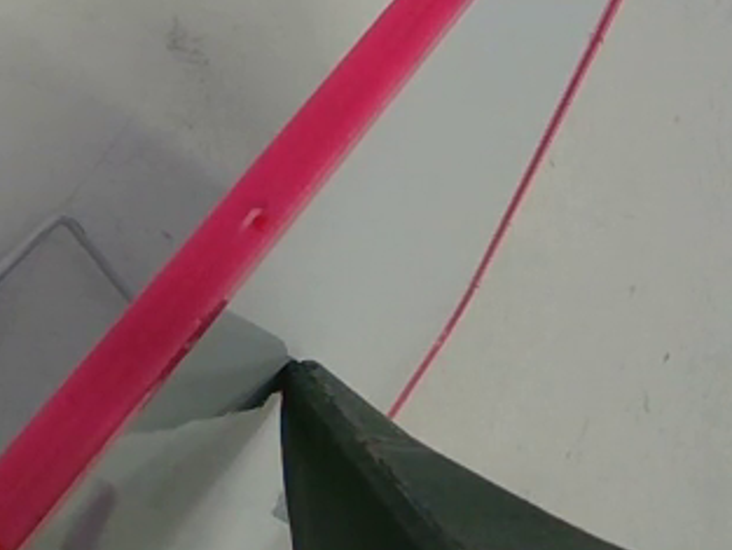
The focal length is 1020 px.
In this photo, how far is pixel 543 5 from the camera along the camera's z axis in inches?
7.11

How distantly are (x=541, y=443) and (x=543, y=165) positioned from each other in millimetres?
126

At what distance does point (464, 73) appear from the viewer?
0.160 meters

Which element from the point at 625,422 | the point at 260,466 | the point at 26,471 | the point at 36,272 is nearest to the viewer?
the point at 26,471

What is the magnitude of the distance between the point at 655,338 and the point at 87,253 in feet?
1.089

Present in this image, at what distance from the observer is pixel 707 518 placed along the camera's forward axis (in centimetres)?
59.2

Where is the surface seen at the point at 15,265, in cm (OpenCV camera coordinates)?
(-10.8, -0.3, 30.1)

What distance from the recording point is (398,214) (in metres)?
0.166

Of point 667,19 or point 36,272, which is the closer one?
point 36,272

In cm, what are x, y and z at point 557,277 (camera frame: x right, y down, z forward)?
(8.4, 0.1, 49.9)

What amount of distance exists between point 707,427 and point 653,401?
0.054 m

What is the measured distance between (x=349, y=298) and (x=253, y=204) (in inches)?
2.65

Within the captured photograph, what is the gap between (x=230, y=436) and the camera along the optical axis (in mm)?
147

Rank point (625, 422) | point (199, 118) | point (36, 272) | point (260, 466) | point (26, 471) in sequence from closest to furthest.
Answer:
1. point (26, 471)
2. point (260, 466)
3. point (36, 272)
4. point (199, 118)
5. point (625, 422)

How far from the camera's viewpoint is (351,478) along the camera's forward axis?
0.351ft

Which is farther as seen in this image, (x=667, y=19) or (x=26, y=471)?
(x=667, y=19)

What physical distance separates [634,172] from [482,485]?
0.463 meters

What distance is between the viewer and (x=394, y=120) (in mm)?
140

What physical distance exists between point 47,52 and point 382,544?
0.256 metres

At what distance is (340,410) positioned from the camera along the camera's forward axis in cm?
12.0

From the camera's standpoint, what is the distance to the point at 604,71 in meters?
0.525

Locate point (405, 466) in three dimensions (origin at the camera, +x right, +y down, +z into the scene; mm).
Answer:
(3, 19, 102)
